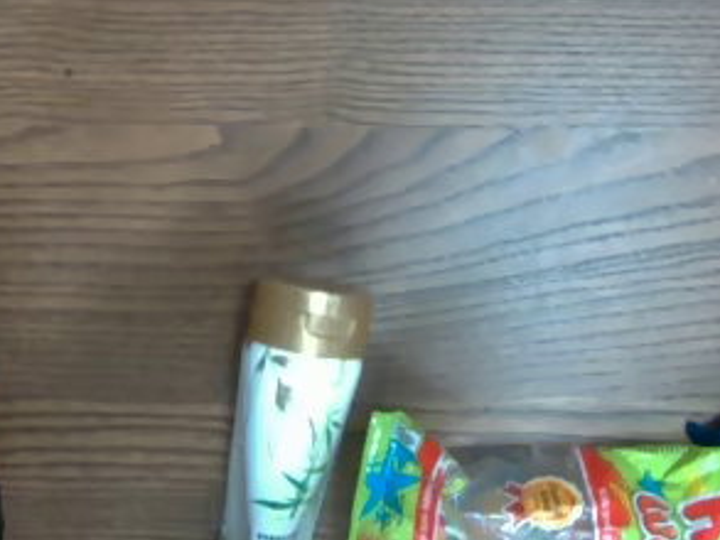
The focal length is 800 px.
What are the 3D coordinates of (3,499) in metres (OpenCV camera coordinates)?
(-0.154, 0.099, 0.362)

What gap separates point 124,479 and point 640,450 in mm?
220

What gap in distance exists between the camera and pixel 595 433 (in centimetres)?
34.9

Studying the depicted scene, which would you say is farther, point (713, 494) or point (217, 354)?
point (217, 354)

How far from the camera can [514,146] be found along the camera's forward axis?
35.0 cm

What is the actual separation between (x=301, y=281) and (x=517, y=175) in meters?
0.11

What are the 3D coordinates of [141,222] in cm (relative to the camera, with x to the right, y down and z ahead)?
(-9.6, -2.2, 35.9)

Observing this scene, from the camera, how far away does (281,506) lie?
304mm

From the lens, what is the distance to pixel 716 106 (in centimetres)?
34.5

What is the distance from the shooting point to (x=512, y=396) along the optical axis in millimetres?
350

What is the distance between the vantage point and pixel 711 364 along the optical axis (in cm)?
34.6

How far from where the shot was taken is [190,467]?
1.174ft

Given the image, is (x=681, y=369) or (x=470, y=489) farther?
(x=681, y=369)

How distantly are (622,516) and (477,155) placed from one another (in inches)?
6.29

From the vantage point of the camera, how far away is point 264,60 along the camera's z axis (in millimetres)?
356

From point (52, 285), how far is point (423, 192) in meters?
0.17

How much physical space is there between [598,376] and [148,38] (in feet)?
0.82

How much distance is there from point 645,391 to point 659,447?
0.099 feet

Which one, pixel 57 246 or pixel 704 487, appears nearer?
pixel 704 487

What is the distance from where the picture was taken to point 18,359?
0.36m

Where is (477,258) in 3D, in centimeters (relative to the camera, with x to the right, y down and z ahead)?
(5.2, -0.5, 35.1)
